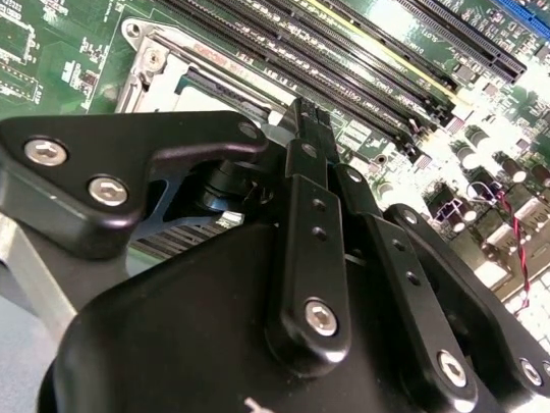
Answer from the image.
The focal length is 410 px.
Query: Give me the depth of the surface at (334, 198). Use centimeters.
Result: 10.6 centimeters.
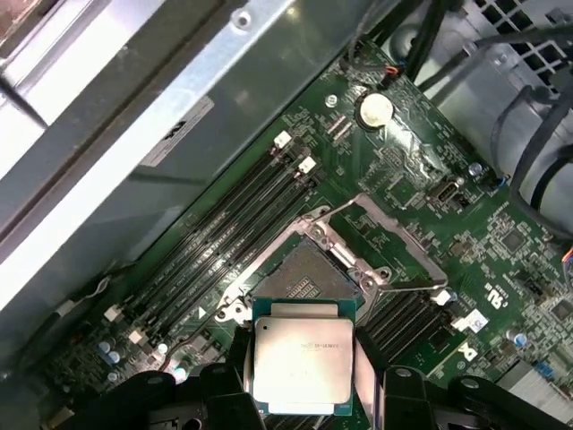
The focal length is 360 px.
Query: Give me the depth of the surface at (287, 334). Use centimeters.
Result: 15.0 centimeters.
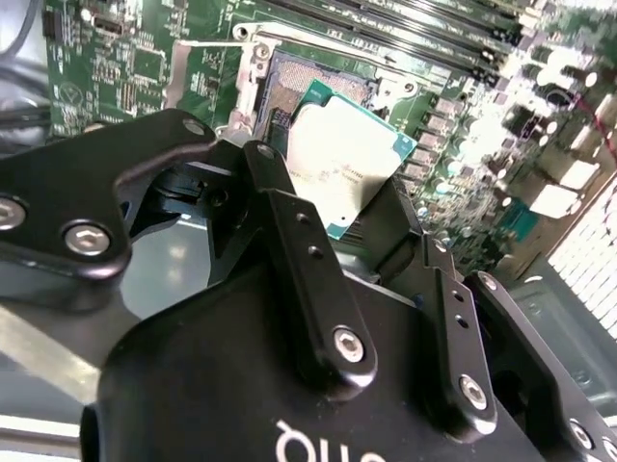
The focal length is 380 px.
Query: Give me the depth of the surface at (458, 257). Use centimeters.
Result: 28.5 centimeters.
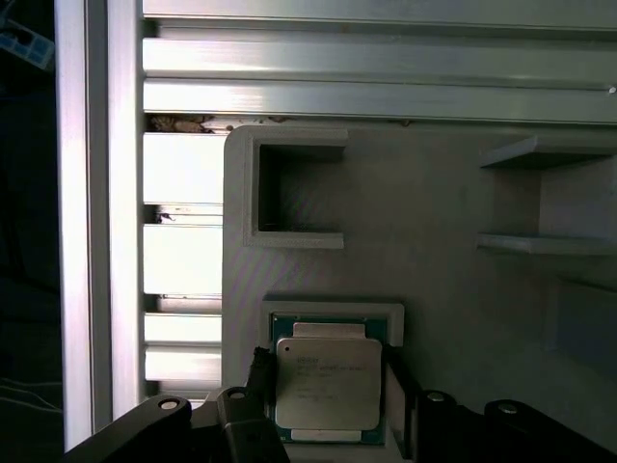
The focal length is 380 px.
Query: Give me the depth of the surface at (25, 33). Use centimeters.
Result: 95.3 centimeters.
